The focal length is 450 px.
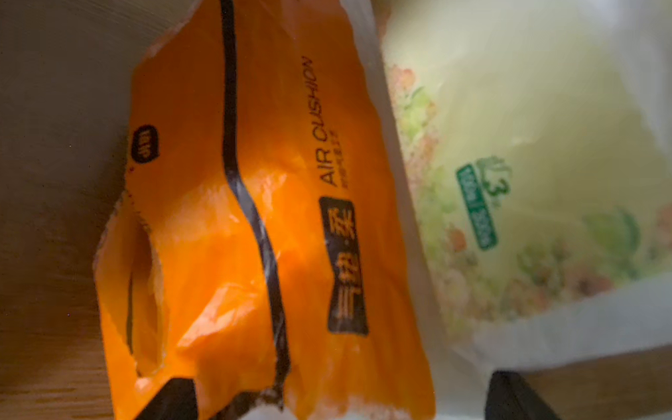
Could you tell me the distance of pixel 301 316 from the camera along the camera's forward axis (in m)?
0.094

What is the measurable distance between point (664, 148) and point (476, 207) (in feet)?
0.097

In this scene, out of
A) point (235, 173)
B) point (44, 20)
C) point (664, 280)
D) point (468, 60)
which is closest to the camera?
point (664, 280)

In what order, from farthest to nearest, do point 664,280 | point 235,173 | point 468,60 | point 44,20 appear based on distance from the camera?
point 44,20 → point 235,173 → point 468,60 → point 664,280

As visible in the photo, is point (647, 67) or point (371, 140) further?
point (371, 140)

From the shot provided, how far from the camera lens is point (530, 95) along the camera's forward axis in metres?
0.075

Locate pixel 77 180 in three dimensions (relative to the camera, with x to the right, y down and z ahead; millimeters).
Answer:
(-105, -12, 181)

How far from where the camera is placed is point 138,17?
0.238m

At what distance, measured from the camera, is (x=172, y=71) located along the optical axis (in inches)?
5.15

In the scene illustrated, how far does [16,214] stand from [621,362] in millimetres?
190

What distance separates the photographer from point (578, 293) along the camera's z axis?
0.225 feet

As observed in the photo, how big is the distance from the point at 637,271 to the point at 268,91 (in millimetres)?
85

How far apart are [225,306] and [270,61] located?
2.32 inches

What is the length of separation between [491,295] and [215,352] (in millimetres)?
61

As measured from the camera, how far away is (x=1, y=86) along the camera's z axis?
176 mm

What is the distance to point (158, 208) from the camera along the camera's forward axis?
0.118 m

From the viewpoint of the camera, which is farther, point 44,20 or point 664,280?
point 44,20

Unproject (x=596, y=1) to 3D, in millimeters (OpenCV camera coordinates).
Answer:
(41, -31, 67)

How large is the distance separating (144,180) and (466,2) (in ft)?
0.305

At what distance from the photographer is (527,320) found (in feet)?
0.245

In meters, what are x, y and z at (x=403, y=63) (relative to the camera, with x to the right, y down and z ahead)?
(0.016, -0.032, 0.100)

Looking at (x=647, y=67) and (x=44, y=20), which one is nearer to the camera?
(x=647, y=67)

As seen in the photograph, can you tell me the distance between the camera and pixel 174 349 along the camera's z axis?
0.365 ft
